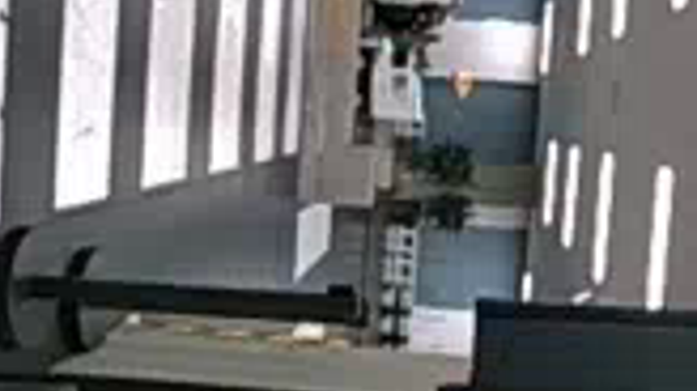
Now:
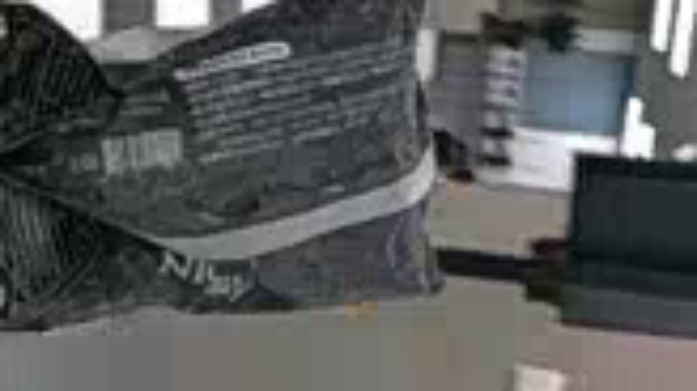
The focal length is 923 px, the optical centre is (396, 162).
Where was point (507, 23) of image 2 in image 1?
[401, 201]
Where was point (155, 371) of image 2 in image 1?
out of view
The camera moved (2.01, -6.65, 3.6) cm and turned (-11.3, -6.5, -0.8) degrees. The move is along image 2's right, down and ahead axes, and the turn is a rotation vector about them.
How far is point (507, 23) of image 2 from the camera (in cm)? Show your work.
Same point in image 1: (401, 201)
Lens distortion: small
Corrected for the turn = (401, 201) rotated by (11.3, 6.5, 0.8) degrees = (508, 18)
Disparity in y = 18 - 23 = -5 px, too small to triangulate
Depth ≈ 1252.6 cm
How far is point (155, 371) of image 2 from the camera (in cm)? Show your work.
Same point in image 1: out of view, so can't triangulate
Depth ≈ 267.7 cm
